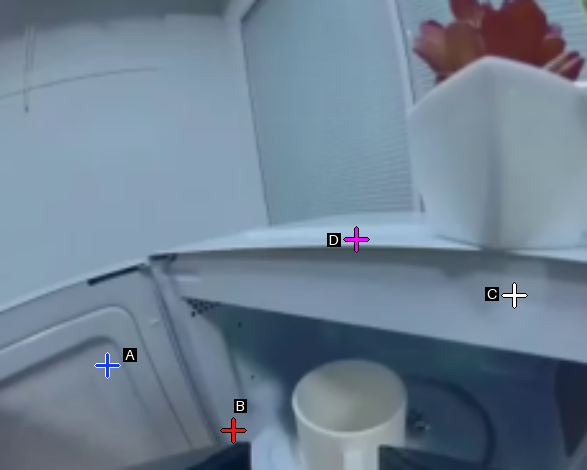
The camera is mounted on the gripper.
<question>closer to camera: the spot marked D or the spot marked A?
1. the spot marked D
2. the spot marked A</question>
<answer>1. the spot marked D</answer>
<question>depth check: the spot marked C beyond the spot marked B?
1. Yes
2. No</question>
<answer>2. No</answer>
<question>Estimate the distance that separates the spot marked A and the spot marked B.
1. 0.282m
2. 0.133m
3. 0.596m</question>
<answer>2. 0.133m</answer>
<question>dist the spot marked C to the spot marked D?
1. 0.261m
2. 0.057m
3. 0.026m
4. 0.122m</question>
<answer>2. 0.057m</answer>
